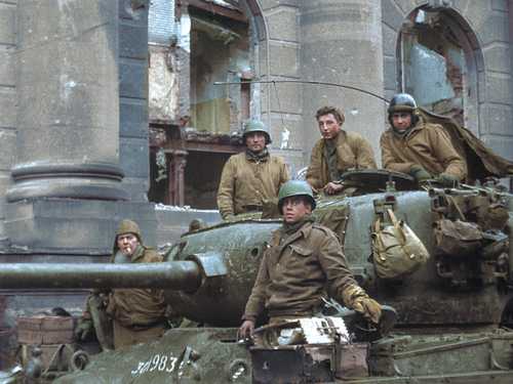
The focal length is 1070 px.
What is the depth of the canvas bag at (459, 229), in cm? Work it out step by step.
Edge pixels: (450, 196), (450, 256)
Actual size ≈ 35.6 cm
Apparent size = 256 − 196 = 60 px
Depth = focal length × actual size / apparent size = 1070 × 35.6 / 60 = 634.9 cm
